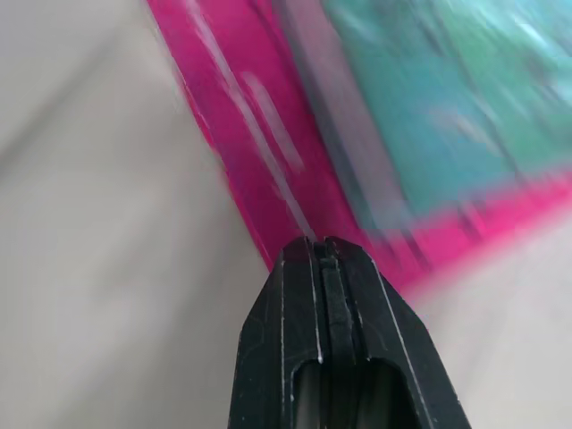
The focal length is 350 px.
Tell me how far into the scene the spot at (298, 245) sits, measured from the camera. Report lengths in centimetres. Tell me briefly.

From the viewpoint of this photo, the spot at (298, 245) is 8.1 centimetres away.

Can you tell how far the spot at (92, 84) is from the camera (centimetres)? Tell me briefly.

The distance from the camera to the spot at (92, 84) is 13.8 centimetres.

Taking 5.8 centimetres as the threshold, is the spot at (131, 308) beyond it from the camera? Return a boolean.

True

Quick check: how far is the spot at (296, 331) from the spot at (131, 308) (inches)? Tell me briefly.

From the spot at (296, 331) to the spot at (131, 308) it is 3.3 inches.

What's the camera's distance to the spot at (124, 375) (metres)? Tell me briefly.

The estimated depth of the spot at (124, 375) from the camera is 0.116 metres.

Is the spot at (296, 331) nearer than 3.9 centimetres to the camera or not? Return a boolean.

False

